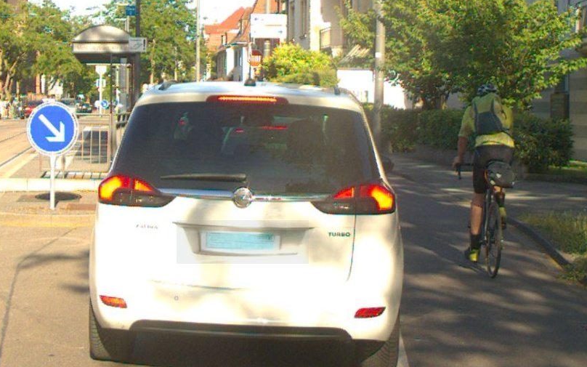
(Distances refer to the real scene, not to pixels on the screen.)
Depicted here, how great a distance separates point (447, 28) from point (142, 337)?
24118 millimetres

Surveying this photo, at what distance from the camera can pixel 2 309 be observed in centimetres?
844

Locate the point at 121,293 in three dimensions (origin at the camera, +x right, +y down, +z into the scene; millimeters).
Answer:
(-923, 566, 6301)

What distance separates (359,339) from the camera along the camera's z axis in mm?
6814

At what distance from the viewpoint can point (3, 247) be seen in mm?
12086

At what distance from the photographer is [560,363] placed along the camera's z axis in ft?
24.6

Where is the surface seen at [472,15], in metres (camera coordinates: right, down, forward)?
(4.42, -3.97, 29.34)

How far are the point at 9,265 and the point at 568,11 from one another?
21.7m

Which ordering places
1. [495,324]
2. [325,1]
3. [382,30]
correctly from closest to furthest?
[495,324]
[382,30]
[325,1]

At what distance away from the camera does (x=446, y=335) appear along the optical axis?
831 cm

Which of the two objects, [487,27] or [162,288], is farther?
[487,27]

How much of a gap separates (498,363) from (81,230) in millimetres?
7206

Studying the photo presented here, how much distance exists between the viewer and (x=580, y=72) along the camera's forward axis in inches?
1248

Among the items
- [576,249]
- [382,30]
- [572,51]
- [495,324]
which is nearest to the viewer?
[495,324]

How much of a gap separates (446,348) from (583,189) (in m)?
13.2

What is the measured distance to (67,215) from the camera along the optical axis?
14537 mm

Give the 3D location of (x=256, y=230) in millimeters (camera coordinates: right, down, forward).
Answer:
(-202, 239, 6300)

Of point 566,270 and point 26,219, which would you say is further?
point 26,219

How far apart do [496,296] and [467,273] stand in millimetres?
1334

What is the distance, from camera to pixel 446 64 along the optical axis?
101 ft

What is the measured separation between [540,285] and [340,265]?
4.88m

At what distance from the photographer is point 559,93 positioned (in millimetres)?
33226

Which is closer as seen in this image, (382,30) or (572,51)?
(572,51)
